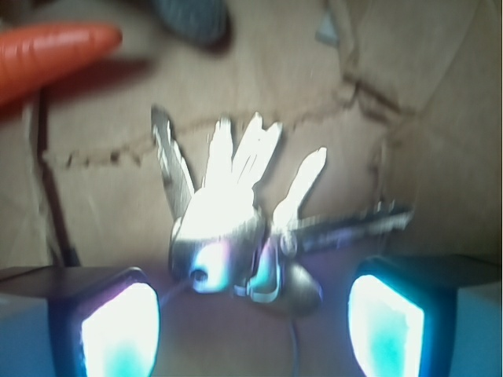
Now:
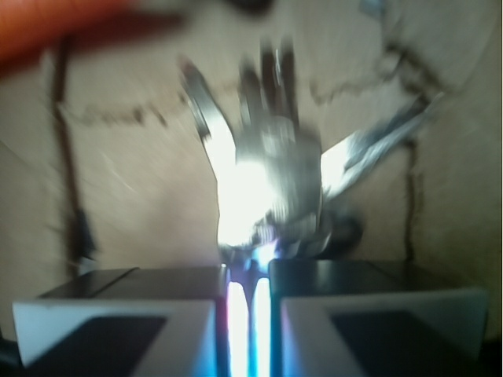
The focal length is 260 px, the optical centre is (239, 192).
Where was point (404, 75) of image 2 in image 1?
[362, 103]
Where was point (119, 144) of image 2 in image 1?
[101, 186]
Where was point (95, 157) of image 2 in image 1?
[80, 200]
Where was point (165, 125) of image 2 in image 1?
[140, 165]
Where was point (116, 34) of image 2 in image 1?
[89, 81]
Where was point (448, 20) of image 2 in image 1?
[408, 37]
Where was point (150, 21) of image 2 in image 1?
[119, 67]
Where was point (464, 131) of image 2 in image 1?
[429, 150]
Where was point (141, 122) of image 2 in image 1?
[118, 164]
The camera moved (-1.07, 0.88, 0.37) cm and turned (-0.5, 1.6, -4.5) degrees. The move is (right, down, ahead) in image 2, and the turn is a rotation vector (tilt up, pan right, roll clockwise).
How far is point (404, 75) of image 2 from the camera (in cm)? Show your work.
In image 1: (362, 103)
Lens distortion: too large to triangulate
Depth ≈ 6.8 cm
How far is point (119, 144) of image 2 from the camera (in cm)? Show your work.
In image 1: (101, 186)
Lens distortion: small
Corrected for the turn = (101, 186) rotated by (0.5, -1.6, 4.5) degrees = (93, 172)
Shift in y = 172 − 144 = 28 px
Pixels from centre = 172 − 192 = -20 px
Depth = (focal length × move down − pixels from centre × move ahead) ÷ shift = (260 × 0.88 − (-20) × 0.37) ÷ 28 = (228.8 − (-7.4)) ÷ 28 = 236.2 ÷ 28 = 8.4 cm
